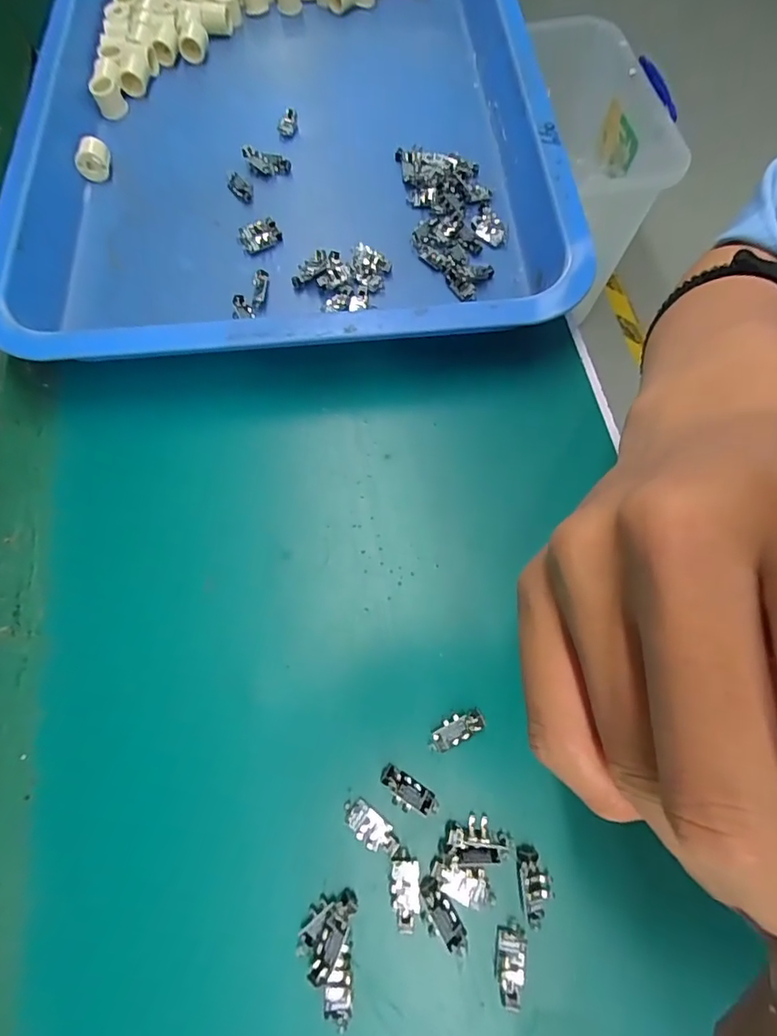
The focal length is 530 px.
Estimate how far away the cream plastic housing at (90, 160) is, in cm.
36.2
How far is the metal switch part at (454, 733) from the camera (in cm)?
23.3
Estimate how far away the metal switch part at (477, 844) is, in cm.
21.5
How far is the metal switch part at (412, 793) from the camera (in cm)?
22.3
